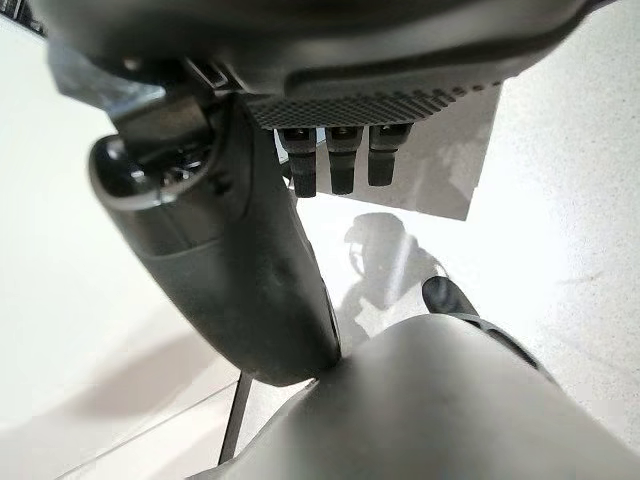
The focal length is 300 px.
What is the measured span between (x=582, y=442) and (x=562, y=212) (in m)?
0.594

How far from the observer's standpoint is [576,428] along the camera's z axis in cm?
7.1

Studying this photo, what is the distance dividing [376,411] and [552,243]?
62.2 centimetres

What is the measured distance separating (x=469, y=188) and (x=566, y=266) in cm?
21.2

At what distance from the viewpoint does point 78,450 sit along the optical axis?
0.348 m

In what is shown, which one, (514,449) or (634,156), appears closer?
(514,449)

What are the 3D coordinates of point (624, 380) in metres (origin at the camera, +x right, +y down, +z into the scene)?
(0.504, 0.215, 0.492)

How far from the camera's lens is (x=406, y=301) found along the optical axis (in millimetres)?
634

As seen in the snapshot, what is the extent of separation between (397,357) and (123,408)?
45.8cm

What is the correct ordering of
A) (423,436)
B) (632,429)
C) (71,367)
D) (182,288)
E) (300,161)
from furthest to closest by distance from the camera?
(632,429) → (71,367) → (300,161) → (182,288) → (423,436)

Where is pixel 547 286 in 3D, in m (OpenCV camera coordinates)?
(0.406, 0.065, 0.540)

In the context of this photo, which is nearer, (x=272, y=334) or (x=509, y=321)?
(x=272, y=334)

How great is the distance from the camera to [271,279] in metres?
0.082

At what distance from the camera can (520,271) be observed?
1.828 feet

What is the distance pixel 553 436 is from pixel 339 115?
9.1cm

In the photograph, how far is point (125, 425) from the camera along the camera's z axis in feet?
1.318

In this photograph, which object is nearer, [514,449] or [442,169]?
[514,449]

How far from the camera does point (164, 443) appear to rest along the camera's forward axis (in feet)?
1.544

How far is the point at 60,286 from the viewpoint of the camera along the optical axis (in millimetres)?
302

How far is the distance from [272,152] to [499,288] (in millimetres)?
612

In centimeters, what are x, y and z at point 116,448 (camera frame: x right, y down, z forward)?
(-26.7, 26.1, 39.5)

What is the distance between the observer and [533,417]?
0.062 meters

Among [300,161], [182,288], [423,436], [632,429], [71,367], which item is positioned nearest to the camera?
[423,436]
